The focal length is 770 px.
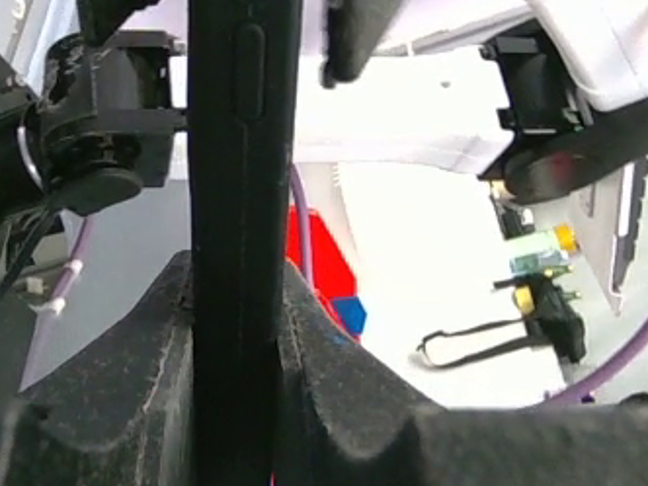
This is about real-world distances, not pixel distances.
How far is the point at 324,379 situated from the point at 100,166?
1.068ft

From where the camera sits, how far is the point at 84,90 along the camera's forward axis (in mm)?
375

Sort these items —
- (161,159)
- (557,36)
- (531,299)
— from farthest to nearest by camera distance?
(531,299), (161,159), (557,36)

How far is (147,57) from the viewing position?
393 millimetres

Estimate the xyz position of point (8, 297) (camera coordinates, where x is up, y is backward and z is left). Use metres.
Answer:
(-0.034, -0.463, 0.196)

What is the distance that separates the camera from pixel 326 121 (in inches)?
16.48

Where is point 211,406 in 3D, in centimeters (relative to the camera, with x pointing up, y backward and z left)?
(-2.3, -10.8, 1.6)

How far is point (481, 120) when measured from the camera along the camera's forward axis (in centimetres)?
43.7

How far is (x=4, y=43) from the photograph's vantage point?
20.48 inches

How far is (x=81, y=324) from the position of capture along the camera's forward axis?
53.0 cm

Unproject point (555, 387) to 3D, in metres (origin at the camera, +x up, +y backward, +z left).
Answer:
(-0.414, -2.332, -0.664)

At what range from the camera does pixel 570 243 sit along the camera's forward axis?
256.5 centimetres

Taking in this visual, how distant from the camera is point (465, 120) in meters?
0.435

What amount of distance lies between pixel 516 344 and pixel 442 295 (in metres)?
0.277

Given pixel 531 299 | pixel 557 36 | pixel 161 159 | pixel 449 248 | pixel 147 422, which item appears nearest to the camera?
pixel 147 422

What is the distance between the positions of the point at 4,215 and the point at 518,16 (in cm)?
53.2

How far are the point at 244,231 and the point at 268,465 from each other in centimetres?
3.9

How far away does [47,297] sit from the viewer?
1.629 feet

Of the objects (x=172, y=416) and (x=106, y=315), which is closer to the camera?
(x=172, y=416)

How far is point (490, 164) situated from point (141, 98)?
0.208 metres

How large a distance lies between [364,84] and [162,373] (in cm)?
36.1

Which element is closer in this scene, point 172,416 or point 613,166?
point 172,416

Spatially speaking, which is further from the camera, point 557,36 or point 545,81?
point 545,81
